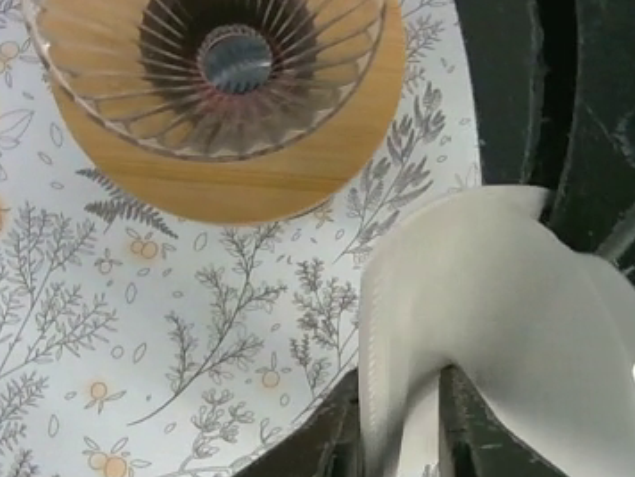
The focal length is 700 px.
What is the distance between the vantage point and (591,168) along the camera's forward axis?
3.51 inches

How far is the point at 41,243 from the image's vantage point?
0.387m

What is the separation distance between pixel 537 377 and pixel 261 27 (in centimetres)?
17.8

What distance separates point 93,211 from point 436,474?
23.2 centimetres

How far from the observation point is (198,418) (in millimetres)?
379

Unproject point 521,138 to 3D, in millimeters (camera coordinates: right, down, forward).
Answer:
(29, -14, 99)

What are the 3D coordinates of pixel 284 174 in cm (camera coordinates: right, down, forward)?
(-1.1, -2.1, 24.4)

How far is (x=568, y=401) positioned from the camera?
12.1 centimetres

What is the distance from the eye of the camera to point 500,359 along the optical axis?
12.9 centimetres

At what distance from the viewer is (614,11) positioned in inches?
2.72

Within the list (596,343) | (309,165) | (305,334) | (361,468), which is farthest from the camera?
(305,334)

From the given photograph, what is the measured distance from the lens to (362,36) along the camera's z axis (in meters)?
0.244

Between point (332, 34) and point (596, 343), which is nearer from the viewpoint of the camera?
point (596, 343)

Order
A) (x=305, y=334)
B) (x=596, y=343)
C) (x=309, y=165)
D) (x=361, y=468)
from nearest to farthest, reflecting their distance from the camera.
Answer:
1. (x=361, y=468)
2. (x=596, y=343)
3. (x=309, y=165)
4. (x=305, y=334)

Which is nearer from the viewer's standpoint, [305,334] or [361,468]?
[361,468]

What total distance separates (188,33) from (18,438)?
9.51 inches

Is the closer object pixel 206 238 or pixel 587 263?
pixel 587 263

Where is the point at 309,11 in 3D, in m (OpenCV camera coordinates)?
(-0.002, -0.076, 0.245)

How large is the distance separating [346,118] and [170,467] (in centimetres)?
22.8

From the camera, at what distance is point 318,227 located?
1.267 ft

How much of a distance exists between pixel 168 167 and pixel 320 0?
76 mm

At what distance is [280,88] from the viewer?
0.248 m

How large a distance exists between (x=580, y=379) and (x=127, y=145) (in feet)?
0.576
